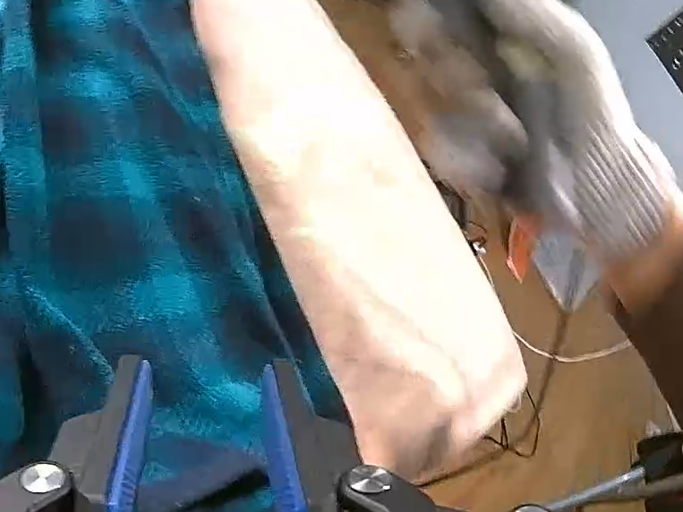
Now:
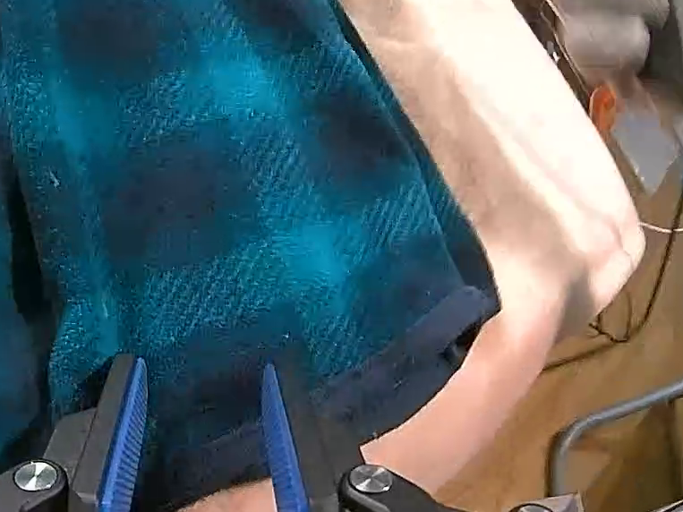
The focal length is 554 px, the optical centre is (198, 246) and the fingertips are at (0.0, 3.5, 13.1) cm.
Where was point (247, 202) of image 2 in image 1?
[182, 371]
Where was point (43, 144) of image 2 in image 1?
[47, 318]
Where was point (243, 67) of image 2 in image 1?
[177, 279]
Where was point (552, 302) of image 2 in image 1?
[421, 440]
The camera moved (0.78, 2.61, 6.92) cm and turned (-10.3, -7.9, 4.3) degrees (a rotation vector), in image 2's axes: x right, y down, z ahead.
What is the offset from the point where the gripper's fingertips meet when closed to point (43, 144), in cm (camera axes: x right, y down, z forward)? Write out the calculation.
Match in image 1: (47, 318)
Lens distortion: too large to triangulate
Depth ≈ 12.0 cm
Right of the camera ≈ -3.5 cm
Down from the camera ≈ -2.3 cm
Offset = (right, down, depth) − fingertips = (-3.5, -2.3, 12.0) − (0.0, 3.5, 13.1) = (-3.5, -5.8, -1.1) cm
If I closed now, would that point be between the fingertips? no
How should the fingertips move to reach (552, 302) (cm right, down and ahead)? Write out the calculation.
Match in image 1: (421, 440)
Lens distortion: too large to triangulate
Depth ≈ 22.4 cm
Right of the camera ≈ 16.9 cm
Down from the camera ≈ 2.7 cm
Offset = (right, down, depth) − fingertips = (16.9, 2.7, 22.4) − (0.0, 3.5, 13.1) = (16.9, -0.8, 9.3) cm
If I closed now, would that point be between the fingertips? no
